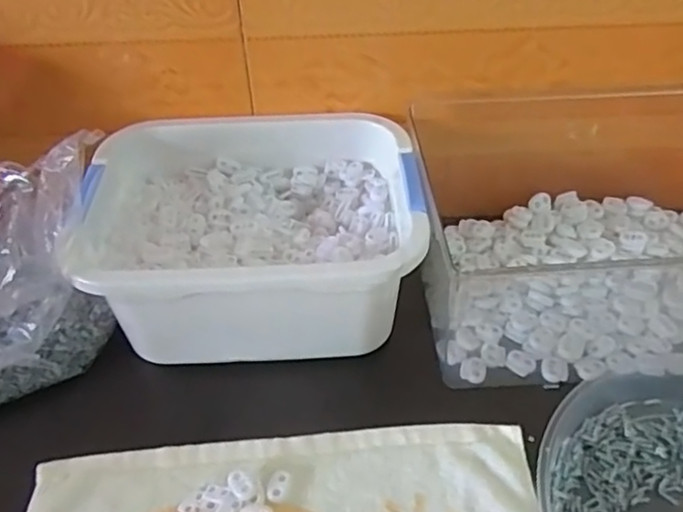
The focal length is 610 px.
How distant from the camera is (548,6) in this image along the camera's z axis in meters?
0.470

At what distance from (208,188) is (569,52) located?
1.047 feet

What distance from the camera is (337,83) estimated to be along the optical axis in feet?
1.672

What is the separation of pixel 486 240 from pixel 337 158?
0.154 meters

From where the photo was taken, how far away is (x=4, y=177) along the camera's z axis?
43.6 centimetres

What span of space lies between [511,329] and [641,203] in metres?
0.187

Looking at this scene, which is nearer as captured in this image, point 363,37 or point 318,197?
point 363,37

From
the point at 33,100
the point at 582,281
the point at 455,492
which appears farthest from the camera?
the point at 33,100

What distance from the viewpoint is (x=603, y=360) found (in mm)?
472

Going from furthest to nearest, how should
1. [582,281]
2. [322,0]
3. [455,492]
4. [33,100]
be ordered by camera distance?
[33,100]
[582,281]
[322,0]
[455,492]

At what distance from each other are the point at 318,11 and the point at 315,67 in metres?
0.044

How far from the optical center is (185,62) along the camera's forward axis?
50.0 cm

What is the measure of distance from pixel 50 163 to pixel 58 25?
0.114 meters

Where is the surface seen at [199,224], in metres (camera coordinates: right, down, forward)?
(-0.114, -0.025, 0.489)

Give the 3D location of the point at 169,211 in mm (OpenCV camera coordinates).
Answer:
(-139, -36, 493)

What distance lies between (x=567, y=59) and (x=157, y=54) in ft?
1.098

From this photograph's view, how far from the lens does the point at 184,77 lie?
0.508 meters

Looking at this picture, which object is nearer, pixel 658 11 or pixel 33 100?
pixel 658 11

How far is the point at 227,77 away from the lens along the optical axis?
1.665 ft

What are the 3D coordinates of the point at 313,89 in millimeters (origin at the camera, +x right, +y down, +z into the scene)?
(-24, -140, 510)

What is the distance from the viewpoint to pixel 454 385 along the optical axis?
1.519 feet

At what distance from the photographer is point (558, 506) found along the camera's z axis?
39.2 cm

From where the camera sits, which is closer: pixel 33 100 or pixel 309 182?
pixel 309 182
